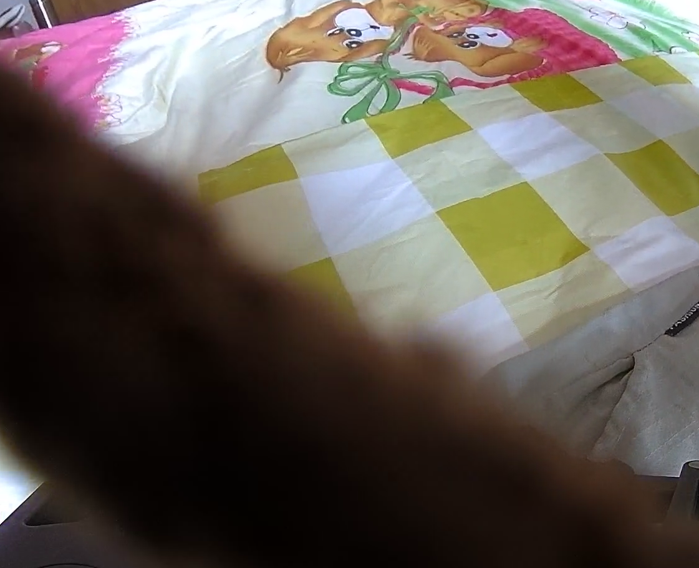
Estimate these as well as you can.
From the viewpoint of this photo, the surface at (509, 44) is 363mm away.
Relative to the camera, the surface at (211, 159) sits at a depth of 298mm.
The surface at (398, 42) lies at roughly 393mm from the camera.
The camera is separated from the surface at (130, 70) by 510mm.
The estimated depth of the surface at (501, 334) from the camera is 174mm.
